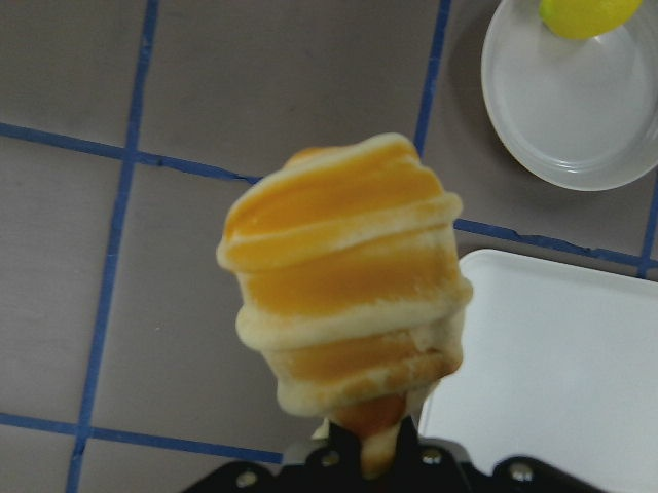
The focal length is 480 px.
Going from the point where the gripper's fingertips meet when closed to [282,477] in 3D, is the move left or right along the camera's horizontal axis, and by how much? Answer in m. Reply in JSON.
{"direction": "left", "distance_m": 0.023}

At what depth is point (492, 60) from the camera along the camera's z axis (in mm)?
405

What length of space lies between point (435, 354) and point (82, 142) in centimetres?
37.0

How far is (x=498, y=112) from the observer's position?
1.356 feet

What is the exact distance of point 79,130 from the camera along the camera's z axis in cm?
38.9

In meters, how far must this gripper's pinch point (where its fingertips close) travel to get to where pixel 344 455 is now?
0.046

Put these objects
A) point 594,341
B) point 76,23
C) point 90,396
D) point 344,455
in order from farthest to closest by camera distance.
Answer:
1. point 594,341
2. point 90,396
3. point 76,23
4. point 344,455

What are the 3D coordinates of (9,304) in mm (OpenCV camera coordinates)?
(-267, 48, 396)

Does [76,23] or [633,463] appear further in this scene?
[633,463]

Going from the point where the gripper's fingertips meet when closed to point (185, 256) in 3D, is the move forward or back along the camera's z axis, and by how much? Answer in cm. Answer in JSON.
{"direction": "forward", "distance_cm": 24.8}

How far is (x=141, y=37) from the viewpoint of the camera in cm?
38.8

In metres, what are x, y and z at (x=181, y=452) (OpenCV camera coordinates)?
(-0.132, 0.182, 0.423)

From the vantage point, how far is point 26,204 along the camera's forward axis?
390 mm

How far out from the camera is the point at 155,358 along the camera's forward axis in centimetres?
41.3

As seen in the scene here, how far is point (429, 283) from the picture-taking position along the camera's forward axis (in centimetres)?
12.2

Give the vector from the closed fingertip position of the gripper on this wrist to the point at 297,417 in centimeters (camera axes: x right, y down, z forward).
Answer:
(-4.2, 9.7, 27.1)

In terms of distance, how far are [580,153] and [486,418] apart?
0.851 ft

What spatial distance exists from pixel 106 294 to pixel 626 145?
1.573 ft

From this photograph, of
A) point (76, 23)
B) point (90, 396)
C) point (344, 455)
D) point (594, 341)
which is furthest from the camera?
point (594, 341)

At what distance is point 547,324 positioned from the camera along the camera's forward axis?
0.448 meters

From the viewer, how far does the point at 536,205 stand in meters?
0.438

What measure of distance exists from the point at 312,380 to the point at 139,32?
1.218ft

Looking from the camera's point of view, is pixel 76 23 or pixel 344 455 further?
pixel 76 23

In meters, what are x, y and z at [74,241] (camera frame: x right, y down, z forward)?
(-0.213, -0.004, 0.397)

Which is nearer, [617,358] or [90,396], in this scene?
[90,396]

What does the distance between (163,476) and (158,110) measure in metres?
0.318

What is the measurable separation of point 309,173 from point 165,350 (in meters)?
0.340
